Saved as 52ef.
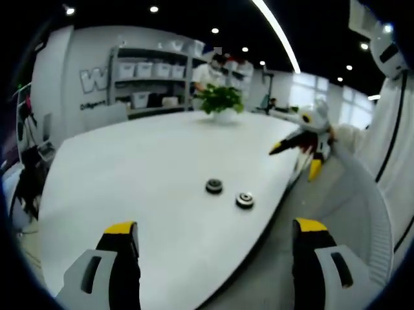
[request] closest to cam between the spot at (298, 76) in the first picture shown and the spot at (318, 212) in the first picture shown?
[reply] the spot at (318, 212) in the first picture shown
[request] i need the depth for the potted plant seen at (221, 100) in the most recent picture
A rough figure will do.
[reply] 0.9 m
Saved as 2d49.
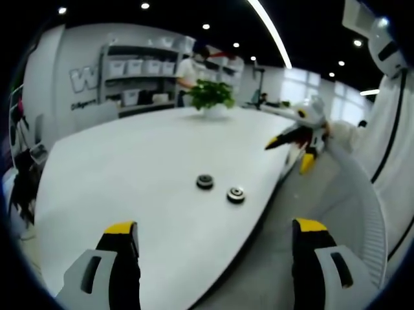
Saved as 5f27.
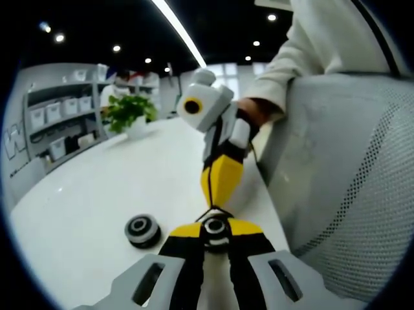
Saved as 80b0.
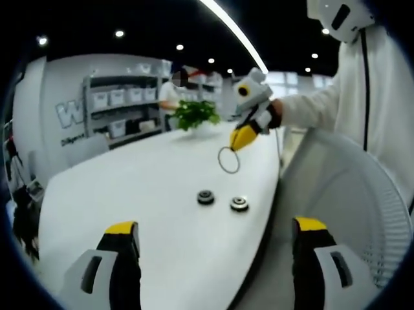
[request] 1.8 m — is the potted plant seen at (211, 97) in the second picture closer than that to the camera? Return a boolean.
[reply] true
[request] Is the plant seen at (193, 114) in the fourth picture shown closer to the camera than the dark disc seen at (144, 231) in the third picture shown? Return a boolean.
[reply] false
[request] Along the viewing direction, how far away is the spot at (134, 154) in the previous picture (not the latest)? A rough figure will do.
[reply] 0.4 m
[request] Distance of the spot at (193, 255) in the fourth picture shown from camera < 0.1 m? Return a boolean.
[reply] false
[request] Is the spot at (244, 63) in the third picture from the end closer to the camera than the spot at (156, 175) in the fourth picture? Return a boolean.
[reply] false
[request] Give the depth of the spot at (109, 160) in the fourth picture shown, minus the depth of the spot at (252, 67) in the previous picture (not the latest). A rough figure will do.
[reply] -3.5 m
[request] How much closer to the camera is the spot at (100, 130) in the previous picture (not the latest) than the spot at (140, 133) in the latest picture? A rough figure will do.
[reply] 0.5 m
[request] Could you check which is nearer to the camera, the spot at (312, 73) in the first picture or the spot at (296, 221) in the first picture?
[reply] the spot at (296, 221) in the first picture
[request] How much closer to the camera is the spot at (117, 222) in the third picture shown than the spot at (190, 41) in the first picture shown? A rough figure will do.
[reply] 1.9 m
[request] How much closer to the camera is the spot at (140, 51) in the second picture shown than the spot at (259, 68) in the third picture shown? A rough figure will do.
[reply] 2.6 m
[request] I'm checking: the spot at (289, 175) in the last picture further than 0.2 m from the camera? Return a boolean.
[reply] true
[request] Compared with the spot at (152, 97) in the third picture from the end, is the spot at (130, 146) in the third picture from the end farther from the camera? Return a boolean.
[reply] false
